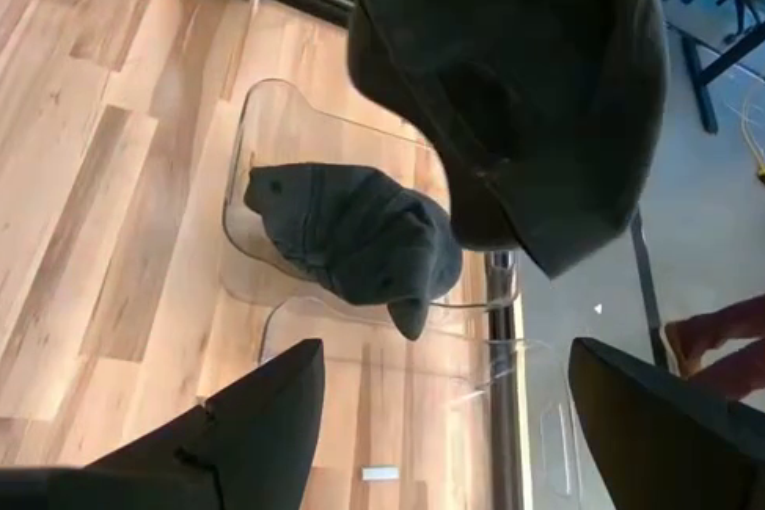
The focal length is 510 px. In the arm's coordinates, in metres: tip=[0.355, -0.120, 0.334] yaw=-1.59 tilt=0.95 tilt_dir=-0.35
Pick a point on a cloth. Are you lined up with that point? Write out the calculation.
Cloth: at (358, 229)
Where the gripper would land if it went straight down: (231, 501)
Offset right in the picture ~ 0.042 m
Offset up in the picture ~ 0.173 m
Picture right, in the arm's axes = (cos(yaw), sin(yaw)) = (cos(-1.59), sin(-1.59)) = (-0.019, -1.000)
Picture up, in the arm's axes = (-sin(yaw), cos(yaw)) = (1.000, -0.019)
Move = offset right * picture right + offset up * picture up = 0.042 * (-0.019, -1.000) + 0.173 * (1.000, -0.019) = (0.172, -0.045) m
New position = tip + move = (0.355, -0.120) + (0.172, -0.045) = (0.527, -0.165) m
Distance to move = sqrt(0.172**2 + (-0.045)**2) = 0.178 m
Lined up (within 0.02 m)? 0.178 >= 0.02, so no
